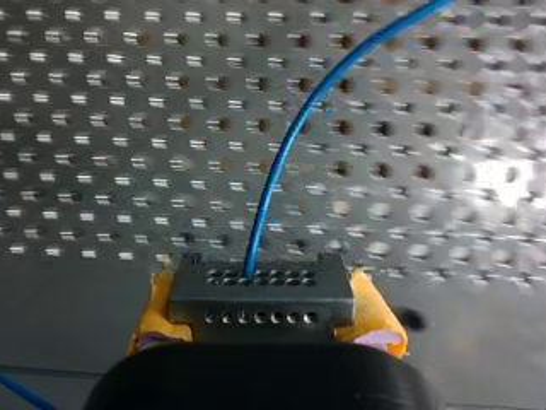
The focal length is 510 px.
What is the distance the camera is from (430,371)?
10.45 inches

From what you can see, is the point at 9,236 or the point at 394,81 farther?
the point at 9,236

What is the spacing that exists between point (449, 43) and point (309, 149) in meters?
0.08

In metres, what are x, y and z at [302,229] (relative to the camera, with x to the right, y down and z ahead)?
(0.015, 0.013, 0.261)

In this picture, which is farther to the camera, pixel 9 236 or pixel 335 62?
pixel 9 236

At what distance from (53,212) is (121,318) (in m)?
0.07

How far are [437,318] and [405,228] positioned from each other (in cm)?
4.9

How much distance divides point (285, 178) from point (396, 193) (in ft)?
0.18

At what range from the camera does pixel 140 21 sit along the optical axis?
0.25m

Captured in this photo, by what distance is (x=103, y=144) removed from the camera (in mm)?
261

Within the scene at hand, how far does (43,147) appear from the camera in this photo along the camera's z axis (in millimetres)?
264

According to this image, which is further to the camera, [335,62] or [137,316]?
[137,316]

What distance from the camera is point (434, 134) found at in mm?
251

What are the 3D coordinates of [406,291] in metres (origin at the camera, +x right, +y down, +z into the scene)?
(0.068, 0.044, 0.261)

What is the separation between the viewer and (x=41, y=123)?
0.859ft

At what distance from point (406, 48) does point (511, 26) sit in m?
0.05

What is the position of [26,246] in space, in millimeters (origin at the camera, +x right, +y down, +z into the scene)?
(-133, 22, 272)

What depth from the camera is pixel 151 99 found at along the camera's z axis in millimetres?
257

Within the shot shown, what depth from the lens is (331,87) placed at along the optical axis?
250mm

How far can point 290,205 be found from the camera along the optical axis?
259 millimetres
